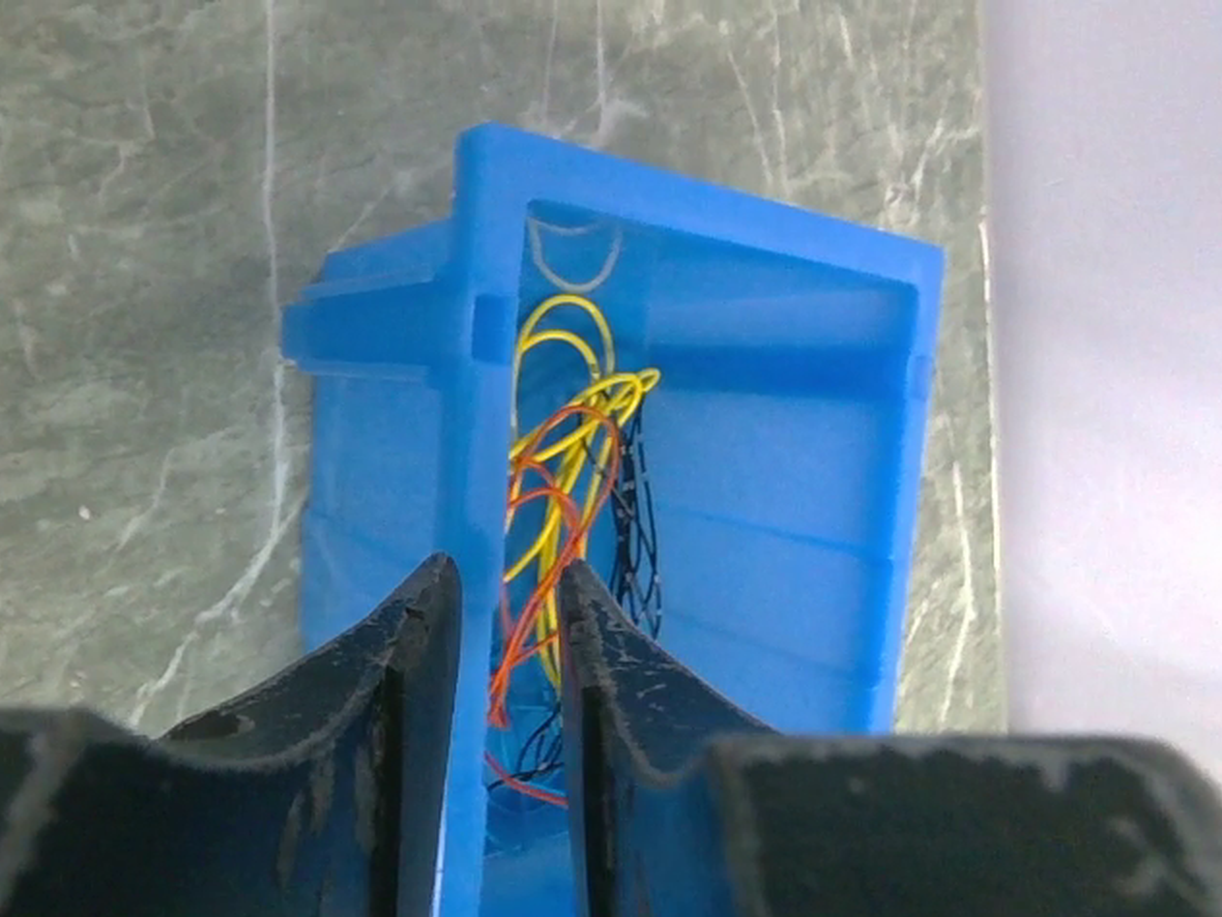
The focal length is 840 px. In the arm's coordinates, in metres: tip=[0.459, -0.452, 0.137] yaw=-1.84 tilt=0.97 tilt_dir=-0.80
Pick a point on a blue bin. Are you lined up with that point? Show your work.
Blue bin: at (770, 300)
Going straight down, the gripper lands at: (481, 558)
Offset right in the picture: about 0.136 m
Offset up in the picture: about 0.060 m
Picture right, in the arm's axes = (cos(yaw), sin(yaw)) = (cos(-1.84), sin(-1.84)) = (-0.266, -0.964)
Picture up, in the arm's axes = (-sin(yaw), cos(yaw)) = (0.964, -0.266)
Move = offset right * picture right + offset up * picture up = 0.136 * (-0.266, -0.964) + 0.060 * (0.964, -0.266) = (0.022, -0.147) m
Target = tip + move = (0.459, -0.452) + (0.022, -0.147) = (0.481, -0.599) m
Length of the move = sqrt(0.022^2 + (-0.147)^2) = 0.149 m
Lined up (within 0.02 m)? 0.149 >= 0.02, so no
